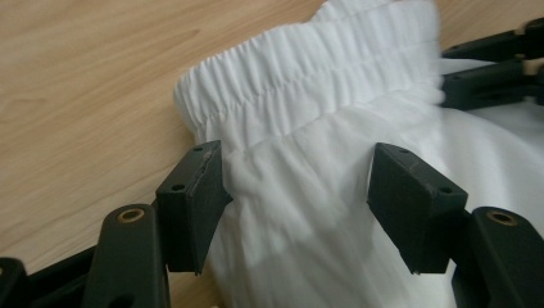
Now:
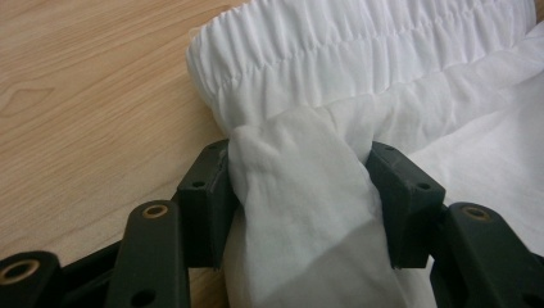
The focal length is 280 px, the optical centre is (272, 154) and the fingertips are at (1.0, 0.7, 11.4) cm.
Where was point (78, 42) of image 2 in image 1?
[67, 60]
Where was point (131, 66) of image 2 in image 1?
[114, 80]
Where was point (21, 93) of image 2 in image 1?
[16, 102]
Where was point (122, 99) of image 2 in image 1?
[106, 108]
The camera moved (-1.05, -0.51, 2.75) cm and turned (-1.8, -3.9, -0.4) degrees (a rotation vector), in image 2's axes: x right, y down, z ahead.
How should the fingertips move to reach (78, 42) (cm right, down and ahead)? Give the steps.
Same point in image 1: (67, 60)
Lens distortion: small
Without the rotation = (67, 60) rotated by (1.8, 3.9, 0.4) degrees = (94, 53)
Parallax in x = 94 - 78 = 16 px
Pixels from centre = 94 - 272 = -178 px
Depth = (focal length × move right - pixels from centre × move ahead) / parallax = (280 × (-1.05) - (-178) × 2.75) / 16 = (-294 - (-489.5)) / 16 = 195.5 / 16 = 12.2 cm
Right of the camera = (x - centre x) × depth / focal length = (78 - 272) × 12.2 / 280 = -8.5 cm
Down from the camera = (y - centre y) × depth / focal length = (42 - 154) × 12.2 / 280 = -4.9 cm
Offset = (right, down, depth) - fingertips = (-8.5, -4.9, 12.2) - (1.0, 0.7, 11.4) = (-9.5, -5.6, 0.8) cm
Is that point where the fingertips would close? no
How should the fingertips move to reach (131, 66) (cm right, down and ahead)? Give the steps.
Same point in image 1: (114, 80)
Lens distortion: small
Without the rotation = (114, 80) rotated by (1.8, 3.9, 0.4) degrees = (138, 72)
Parallax in x = 138 - 131 = 7 px, too small to triangulate
Estimated depth ≈ 12.9 cm
Right of the camera = (x - centre x) × depth / focal length = (131 - 272) × 12.9 / 280 = -6.5 cm
Down from the camera = (y - centre y) × depth / focal length = (66 - 154) × 12.9 / 280 = -4.1 cm
Offset = (right, down, depth) - fingertips = (-6.5, -4.1, 12.9) - (1.0, 0.7, 11.4) = (-7.5, -4.8, 1.5) cm
Is that point where the fingertips would close? no
